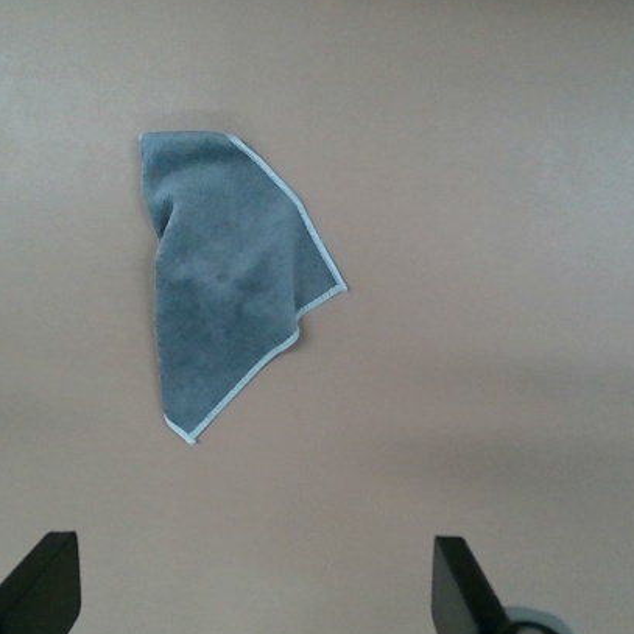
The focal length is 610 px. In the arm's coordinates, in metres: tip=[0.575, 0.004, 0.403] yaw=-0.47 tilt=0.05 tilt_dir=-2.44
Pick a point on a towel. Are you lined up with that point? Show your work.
Towel: at (228, 287)
Where the gripper would land: (293, 324)
Offset right in the image ≈ -0.059 m
Offset up in the image ≈ 0.035 m
Image right, in the arm's axes = (cos(yaw), sin(yaw)) = (cos(-0.47), sin(-0.47)) = (0.892, -0.453)
Image up, in the arm's axes = (-sin(yaw), cos(yaw)) = (0.453, 0.892)
Move = offset right × image right + offset up × image up = -0.059 × (0.892, -0.453) + 0.035 × (0.453, 0.892) = (-0.037, 0.058) m
New position = tip + move = (0.575, 0.004) + (-0.037, 0.058) = (0.538, 0.062) m
Distance to move = √((-0.037)² + 0.058²) = 0.069 m
Lined up (within 0.02 m)? 0.069 ≥ 0.02, so no
